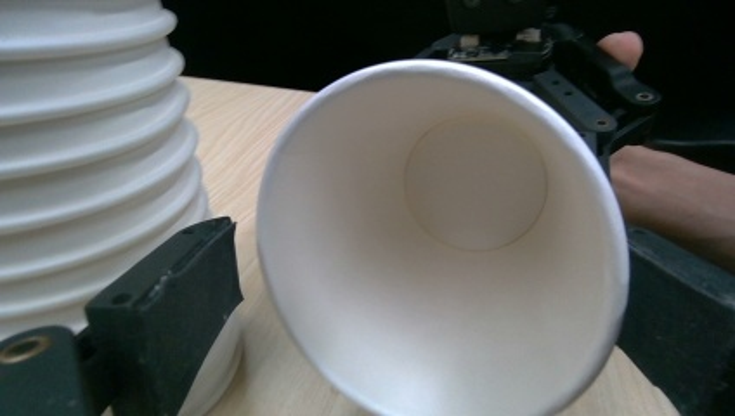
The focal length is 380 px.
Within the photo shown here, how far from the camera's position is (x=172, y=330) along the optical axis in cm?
6.4

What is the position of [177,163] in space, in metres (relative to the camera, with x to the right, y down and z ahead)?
(-0.058, -0.013, 0.115)

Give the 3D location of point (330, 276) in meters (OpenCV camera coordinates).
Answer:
(-0.011, 0.021, 0.112)

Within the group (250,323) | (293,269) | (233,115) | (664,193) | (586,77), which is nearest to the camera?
(293,269)

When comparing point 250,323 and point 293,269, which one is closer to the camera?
point 293,269

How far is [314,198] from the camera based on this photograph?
105mm

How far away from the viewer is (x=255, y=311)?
20.5 centimetres

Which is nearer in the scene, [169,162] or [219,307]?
[219,307]

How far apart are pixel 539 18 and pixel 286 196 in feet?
0.471

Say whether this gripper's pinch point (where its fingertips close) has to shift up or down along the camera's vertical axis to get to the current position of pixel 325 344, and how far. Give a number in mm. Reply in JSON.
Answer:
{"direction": "down", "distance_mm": 31}

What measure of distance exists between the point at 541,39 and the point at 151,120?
0.542 ft

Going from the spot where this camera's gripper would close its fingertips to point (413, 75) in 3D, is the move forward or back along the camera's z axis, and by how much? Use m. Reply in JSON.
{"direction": "back", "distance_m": 0.035}

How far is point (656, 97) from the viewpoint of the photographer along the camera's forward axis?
134 mm

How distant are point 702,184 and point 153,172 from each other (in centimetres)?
28.6

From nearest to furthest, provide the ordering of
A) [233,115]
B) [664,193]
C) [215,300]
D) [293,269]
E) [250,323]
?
[215,300] < [293,269] < [250,323] < [664,193] < [233,115]

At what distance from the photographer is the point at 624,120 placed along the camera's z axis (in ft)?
0.452

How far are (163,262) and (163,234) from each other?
2.10 inches

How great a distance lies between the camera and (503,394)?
0.297 feet

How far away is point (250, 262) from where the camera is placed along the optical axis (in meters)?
0.237

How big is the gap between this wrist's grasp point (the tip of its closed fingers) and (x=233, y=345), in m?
0.104

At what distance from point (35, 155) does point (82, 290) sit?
0.040 meters

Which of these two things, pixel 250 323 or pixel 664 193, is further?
pixel 664 193

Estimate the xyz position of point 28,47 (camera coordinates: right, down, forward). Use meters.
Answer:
(-0.066, -0.031, 0.073)

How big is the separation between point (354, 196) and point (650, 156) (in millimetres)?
217

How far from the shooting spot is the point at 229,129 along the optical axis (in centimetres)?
41.1

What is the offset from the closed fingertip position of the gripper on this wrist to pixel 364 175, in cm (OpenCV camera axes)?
(-1.1, -1.6, 0.4)

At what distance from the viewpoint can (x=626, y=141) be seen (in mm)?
138
